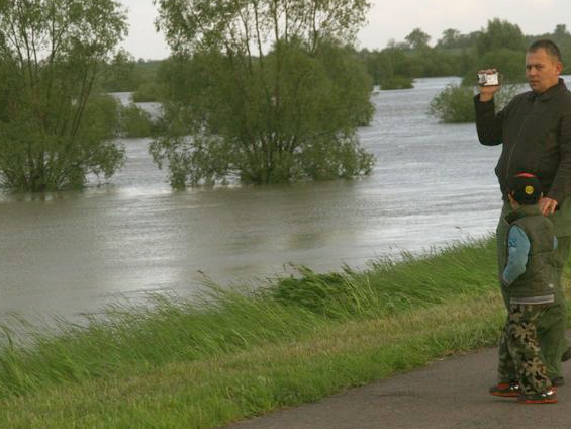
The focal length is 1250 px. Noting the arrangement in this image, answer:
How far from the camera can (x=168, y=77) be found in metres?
39.8

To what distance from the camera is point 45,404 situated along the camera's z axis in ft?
23.3

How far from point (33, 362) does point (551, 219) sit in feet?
14.5

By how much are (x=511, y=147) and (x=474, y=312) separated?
291 centimetres

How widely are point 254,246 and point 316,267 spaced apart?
438 centimetres

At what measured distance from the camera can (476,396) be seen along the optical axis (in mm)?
6532

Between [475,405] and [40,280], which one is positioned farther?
[40,280]

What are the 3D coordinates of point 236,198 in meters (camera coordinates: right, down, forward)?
(-1.37, -0.44, 35.27)

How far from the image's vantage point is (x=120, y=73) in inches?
1616

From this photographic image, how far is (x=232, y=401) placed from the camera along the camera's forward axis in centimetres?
649

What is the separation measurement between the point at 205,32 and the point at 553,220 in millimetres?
33077

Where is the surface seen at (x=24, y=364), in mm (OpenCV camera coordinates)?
(-1917, 1103, 9254)

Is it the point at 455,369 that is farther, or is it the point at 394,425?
the point at 455,369

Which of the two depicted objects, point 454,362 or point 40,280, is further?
point 40,280

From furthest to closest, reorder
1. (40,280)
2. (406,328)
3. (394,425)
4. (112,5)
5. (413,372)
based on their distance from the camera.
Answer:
1. (112,5)
2. (40,280)
3. (406,328)
4. (413,372)
5. (394,425)

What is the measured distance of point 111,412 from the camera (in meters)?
6.50

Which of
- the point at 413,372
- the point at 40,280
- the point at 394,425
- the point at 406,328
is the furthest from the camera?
the point at 40,280

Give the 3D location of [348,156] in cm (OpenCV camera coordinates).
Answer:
(201, -186, 4000)

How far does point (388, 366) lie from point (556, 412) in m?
1.39

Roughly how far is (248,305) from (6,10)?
3123 cm

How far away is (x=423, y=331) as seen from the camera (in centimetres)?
845

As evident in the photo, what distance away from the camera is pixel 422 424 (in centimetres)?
596

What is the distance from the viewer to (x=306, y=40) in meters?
39.6
